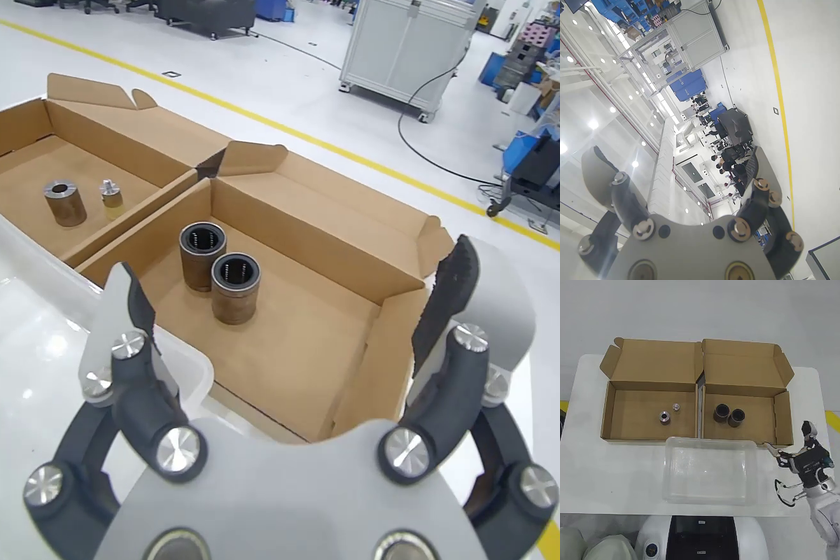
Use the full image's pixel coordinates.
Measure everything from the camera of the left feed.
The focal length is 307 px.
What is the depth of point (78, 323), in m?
0.321
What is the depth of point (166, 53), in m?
2.602
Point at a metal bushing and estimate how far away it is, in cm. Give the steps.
Location: (64, 203)
Edge pixels: (56, 180), (75, 225)
Size in the image = sqrt((75 - 56)^2 + (225 - 180)^2) = 49 px
Physical size: about 6.2 cm
Distance = focal length * physical size / size in the image = 307 * 6.2 / 49 = 38.8 cm
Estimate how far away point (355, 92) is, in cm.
296.5
